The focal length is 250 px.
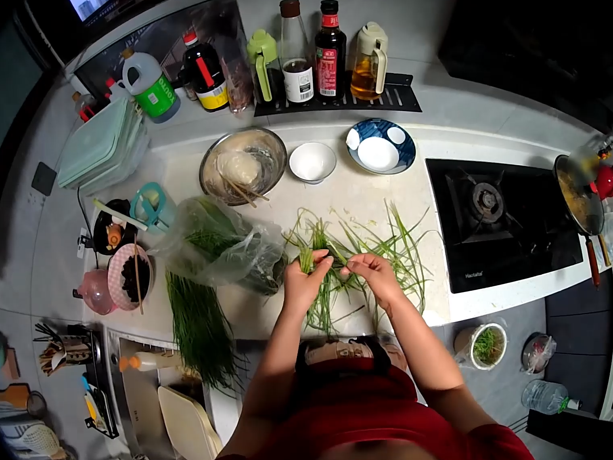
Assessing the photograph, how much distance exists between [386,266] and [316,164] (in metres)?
0.39

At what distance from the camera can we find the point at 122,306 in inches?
22.76

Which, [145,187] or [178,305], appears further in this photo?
[145,187]

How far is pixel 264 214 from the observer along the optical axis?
70.4 cm

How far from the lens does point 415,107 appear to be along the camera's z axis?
51.2 cm

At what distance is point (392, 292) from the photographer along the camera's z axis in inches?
16.00

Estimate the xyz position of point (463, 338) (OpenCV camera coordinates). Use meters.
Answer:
(0.934, 0.658, 1.168)

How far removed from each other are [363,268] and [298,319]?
14.4 centimetres

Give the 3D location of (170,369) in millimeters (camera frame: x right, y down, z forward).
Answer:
(-552, 552, 768)

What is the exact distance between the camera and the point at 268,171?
2.434 ft

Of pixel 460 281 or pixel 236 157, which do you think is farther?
pixel 236 157

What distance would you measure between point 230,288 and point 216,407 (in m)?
0.36

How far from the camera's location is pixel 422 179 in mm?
706

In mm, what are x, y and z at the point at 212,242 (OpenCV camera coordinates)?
(-245, 31, 616)

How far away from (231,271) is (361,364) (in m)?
0.33

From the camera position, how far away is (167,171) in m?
0.81

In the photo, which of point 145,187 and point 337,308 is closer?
point 337,308

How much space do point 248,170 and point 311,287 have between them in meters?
0.44

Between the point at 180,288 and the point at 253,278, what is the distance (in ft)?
0.77

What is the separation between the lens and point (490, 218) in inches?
23.75

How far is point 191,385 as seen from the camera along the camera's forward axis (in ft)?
2.41
